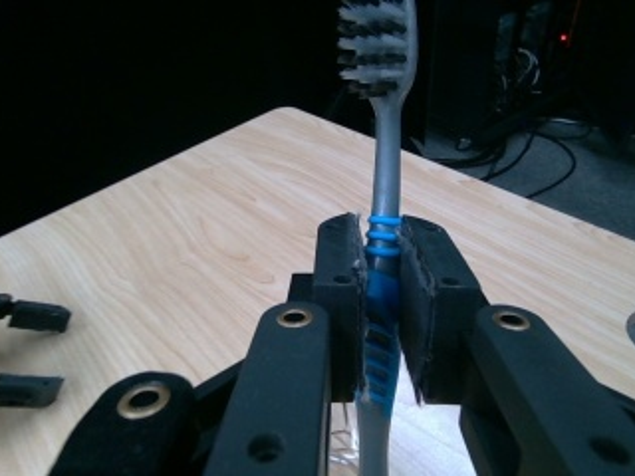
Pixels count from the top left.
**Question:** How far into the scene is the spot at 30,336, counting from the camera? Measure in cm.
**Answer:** 37.5 cm

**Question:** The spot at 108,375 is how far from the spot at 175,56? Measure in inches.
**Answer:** 27.0 in

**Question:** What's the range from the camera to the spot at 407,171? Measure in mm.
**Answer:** 479 mm

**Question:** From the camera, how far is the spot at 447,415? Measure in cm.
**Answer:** 26.7 cm

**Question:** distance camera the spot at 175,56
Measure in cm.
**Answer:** 83.5 cm

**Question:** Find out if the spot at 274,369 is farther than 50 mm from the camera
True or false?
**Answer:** True

